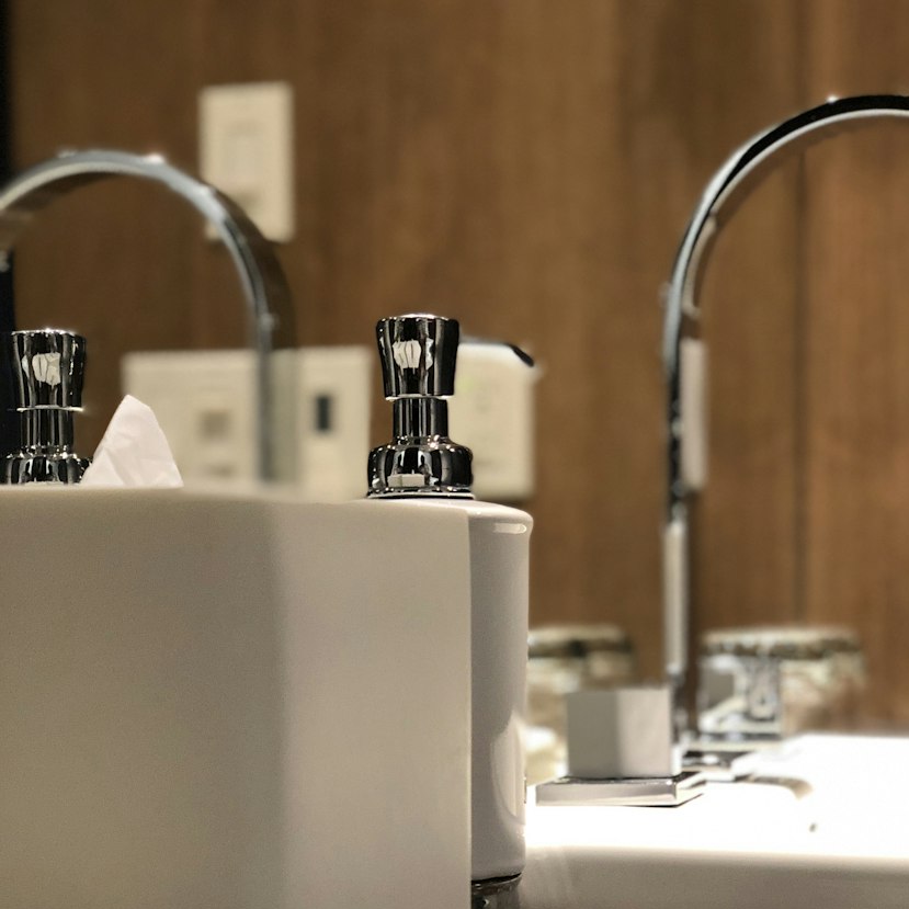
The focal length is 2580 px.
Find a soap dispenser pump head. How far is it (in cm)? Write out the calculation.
Pixel: (420, 411)
Opposite edges: (417, 315), (421, 496)
Span in the image = sqrt((421 - 417)^2 + (496 - 315)^2) = 181 px
Actual span: about 4.8 cm
Distance from the camera = focal length * actual span / span in the image = 2580 * 4.8 / 181 = 68.4 cm
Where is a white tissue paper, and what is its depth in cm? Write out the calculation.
Pixel: (132, 451)
Opposite edges: (125, 486), (144, 402)
Span in the image = sqrt((144 - 125)^2 + (486 - 402)^2) = 86 px
Actual span: about 2.1 cm
Distance from the camera = focal length * actual span / span in the image = 2580 * 2.1 / 86 = 63.0 cm
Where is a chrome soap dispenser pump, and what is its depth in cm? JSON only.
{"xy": [490, 600], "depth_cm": 67.5}
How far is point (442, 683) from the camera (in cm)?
61.5
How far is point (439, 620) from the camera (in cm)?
61.2
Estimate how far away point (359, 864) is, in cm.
59.0
